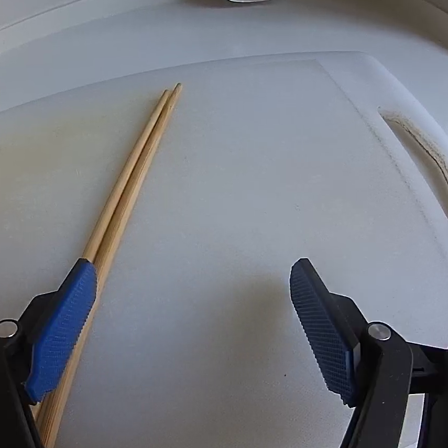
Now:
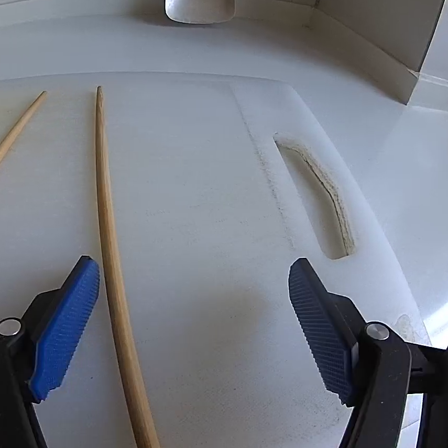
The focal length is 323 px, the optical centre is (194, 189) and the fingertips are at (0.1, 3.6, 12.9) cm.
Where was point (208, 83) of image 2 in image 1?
[297, 62]
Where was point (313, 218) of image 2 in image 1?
[431, 187]
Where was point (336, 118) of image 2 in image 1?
[415, 83]
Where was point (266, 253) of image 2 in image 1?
[400, 229]
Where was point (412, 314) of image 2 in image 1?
out of view
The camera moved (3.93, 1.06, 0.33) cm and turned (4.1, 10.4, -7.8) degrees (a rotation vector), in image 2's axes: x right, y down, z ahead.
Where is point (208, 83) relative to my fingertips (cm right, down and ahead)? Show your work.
In image 1: (297, 62)
Lens distortion: too large to triangulate
Depth by eye ≈ 25.0 cm
Right of the camera ≈ 1.1 cm
Down from the camera ≈ -8.6 cm
Offset = (right, down, depth) − fingertips = (1.1, -8.6, 25.0) − (0.1, 3.6, 12.9) = (1.0, -12.2, 12.1) cm
Would closing now pinch that exact spot? no
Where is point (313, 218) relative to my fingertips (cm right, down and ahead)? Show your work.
In image 1: (431, 187)
Lens distortion: too large to triangulate
Depth by eye ≈ 15.9 cm
Right of the camera ≈ 6.2 cm
Down from the camera ≈ 1.5 cm
Offset = (right, down, depth) − fingertips = (6.2, 1.5, 15.9) − (0.1, 3.6, 12.9) = (6.1, -2.1, 3.0) cm
Would closing now pinch that exact spot? no
